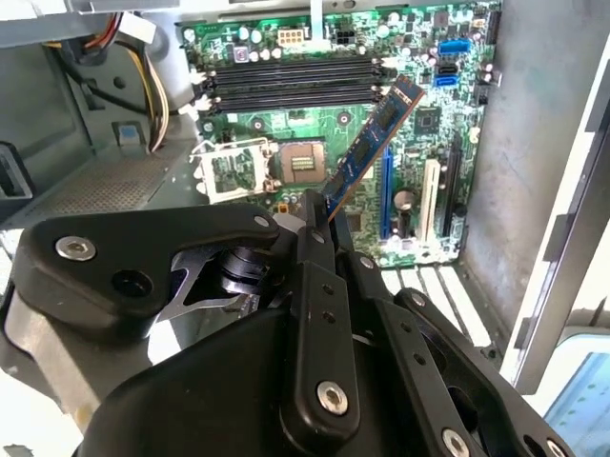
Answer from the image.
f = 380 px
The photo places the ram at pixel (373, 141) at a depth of 14.2 cm.
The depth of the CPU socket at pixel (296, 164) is 34.6 cm.
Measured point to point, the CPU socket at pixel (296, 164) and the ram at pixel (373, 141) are 20.9 cm apart.
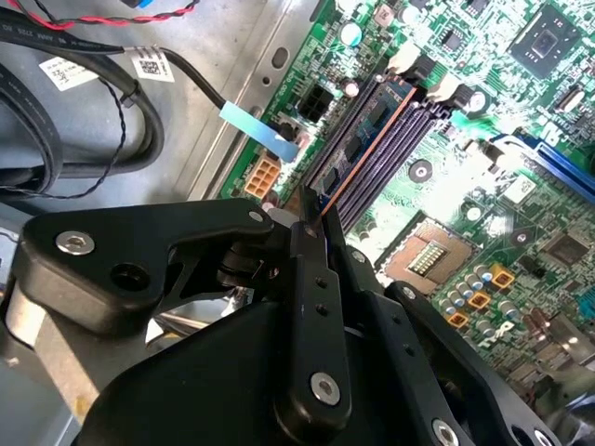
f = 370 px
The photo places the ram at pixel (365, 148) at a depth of 13.2 cm.
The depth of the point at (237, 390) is 6.3 cm.
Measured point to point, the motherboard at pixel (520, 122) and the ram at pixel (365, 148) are 9.3 cm apart.
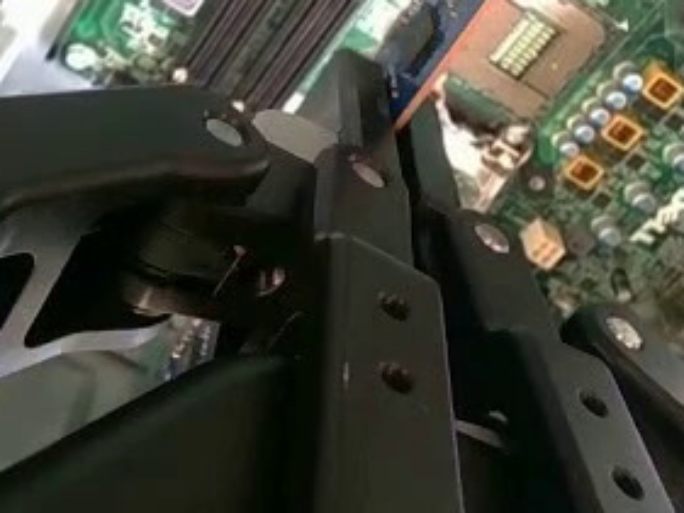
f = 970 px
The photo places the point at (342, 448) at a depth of 7.3 cm.
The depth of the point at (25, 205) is 8.4 cm.
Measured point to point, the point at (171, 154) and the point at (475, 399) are 4.0 cm apart.
